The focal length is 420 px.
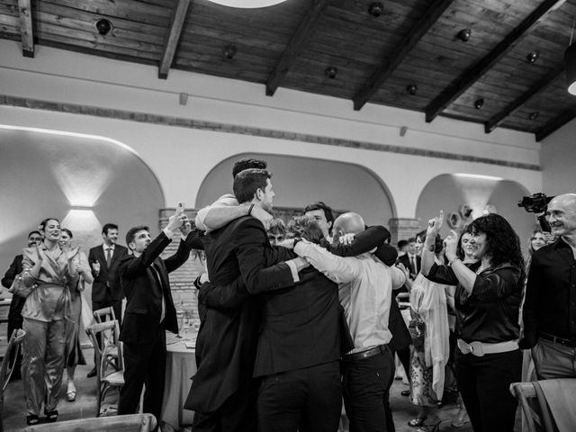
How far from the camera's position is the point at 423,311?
330cm

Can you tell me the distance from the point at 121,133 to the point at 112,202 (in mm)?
1036

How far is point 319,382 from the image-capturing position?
1.62m

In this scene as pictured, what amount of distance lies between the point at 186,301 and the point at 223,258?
4.70 meters

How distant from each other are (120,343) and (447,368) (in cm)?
281

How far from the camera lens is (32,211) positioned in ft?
19.2

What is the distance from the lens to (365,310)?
2.05 m

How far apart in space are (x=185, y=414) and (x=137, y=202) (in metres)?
4.01

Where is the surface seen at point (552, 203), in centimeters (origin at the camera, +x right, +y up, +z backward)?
(127, 6, -203)

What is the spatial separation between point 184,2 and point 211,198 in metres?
3.00

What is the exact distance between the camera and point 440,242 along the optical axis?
2258 millimetres

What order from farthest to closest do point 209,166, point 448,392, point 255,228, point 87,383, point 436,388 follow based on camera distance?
point 209,166 > point 87,383 > point 448,392 > point 436,388 > point 255,228

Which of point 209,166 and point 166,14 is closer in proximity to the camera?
point 166,14

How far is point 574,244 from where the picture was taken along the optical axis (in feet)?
6.64

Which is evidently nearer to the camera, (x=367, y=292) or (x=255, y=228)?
(x=255, y=228)

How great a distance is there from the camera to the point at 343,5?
19.0 ft

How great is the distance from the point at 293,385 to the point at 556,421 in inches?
36.7

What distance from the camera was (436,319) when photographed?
3223mm

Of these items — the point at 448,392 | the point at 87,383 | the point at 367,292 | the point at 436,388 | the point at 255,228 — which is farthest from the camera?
the point at 87,383

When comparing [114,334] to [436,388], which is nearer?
[436,388]

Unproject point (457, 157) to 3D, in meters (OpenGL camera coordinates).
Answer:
(3.54, 1.23, -8.80)

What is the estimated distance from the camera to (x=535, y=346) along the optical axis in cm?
212

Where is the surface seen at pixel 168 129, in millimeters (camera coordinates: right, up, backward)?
(-1811, 1319, -6410)
